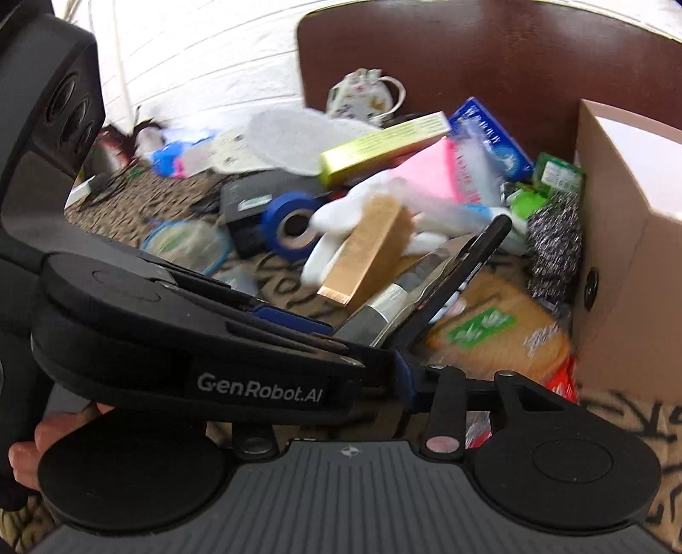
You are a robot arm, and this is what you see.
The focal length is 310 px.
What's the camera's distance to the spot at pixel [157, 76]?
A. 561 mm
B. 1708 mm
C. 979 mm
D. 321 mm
A.
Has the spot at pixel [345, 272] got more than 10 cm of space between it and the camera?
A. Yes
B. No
A.
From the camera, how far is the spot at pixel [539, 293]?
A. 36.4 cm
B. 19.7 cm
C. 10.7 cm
B.
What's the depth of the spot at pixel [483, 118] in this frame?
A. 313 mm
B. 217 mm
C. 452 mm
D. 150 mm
A.
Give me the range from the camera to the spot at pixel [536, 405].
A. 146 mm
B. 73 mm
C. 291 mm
B.
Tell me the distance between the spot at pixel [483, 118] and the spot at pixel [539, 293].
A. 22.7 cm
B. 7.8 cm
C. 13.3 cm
A.
